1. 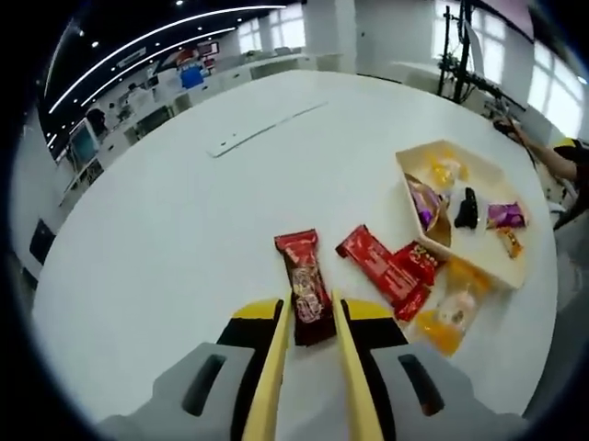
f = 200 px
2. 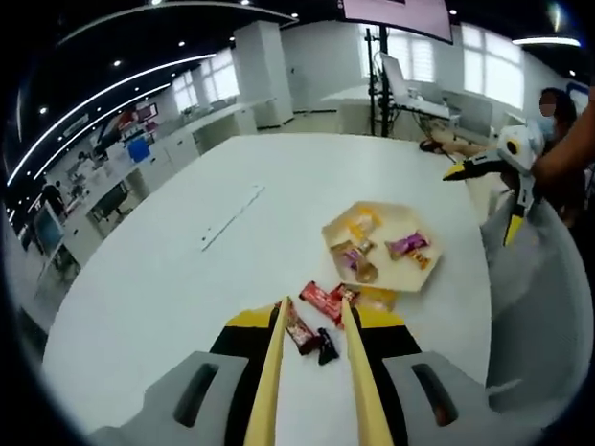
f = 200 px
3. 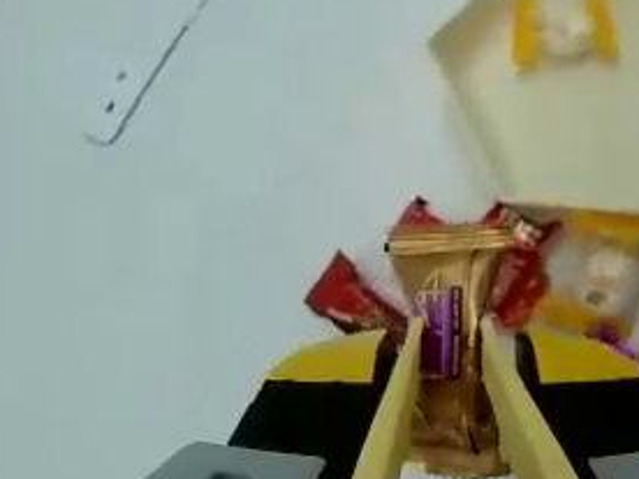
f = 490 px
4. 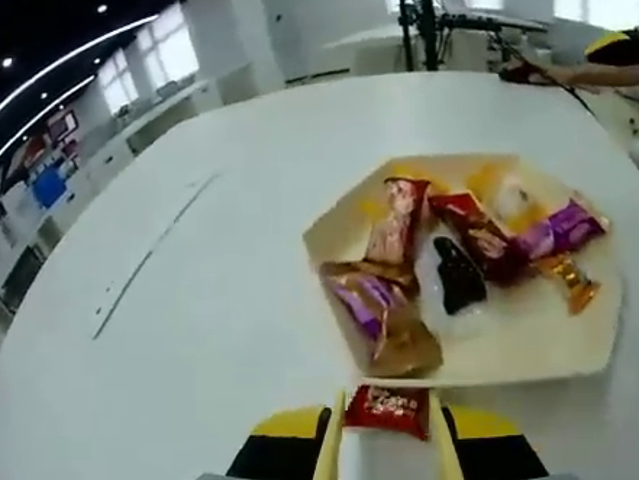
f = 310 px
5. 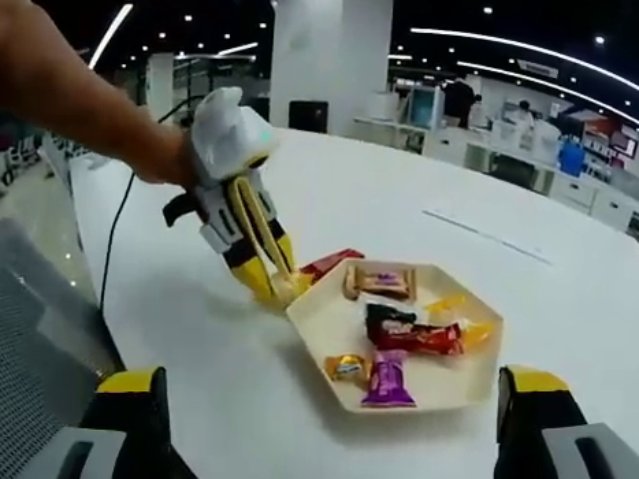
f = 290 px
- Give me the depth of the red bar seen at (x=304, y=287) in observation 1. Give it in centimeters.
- Around 13.5 centimetres.
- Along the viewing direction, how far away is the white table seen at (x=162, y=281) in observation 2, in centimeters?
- Around 37.2 centimetres.
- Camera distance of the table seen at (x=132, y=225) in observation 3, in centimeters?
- Around 34.8 centimetres.
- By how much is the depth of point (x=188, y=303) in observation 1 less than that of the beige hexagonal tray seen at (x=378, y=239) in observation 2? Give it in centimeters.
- 21.3 centimetres.
